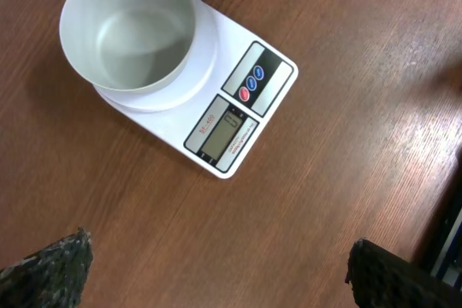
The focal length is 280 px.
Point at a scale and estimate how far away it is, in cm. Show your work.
Location: (208, 114)
Opposite edges: (159, 138), (235, 23)
Apparent span = sqrt((235 - 159)^2 + (138 - 23)^2) = 138 px
Actual span: about 15.1 cm
Distance from the camera = focal length * actual span / apparent span = 280 * 15.1 / 138 = 30.6 cm
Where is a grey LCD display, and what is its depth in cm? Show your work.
Location: (230, 123)
Opposite edges: (209, 155), (235, 115)
Apparent span = sqrt((235 - 209)^2 + (155 - 115)^2) = 48 px
Actual span: about 5.1 cm
Distance from the camera = focal length * actual span / apparent span = 280 * 5.1 / 48 = 29.8 cm
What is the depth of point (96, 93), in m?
0.321
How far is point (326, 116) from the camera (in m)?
0.319
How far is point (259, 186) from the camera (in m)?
0.310
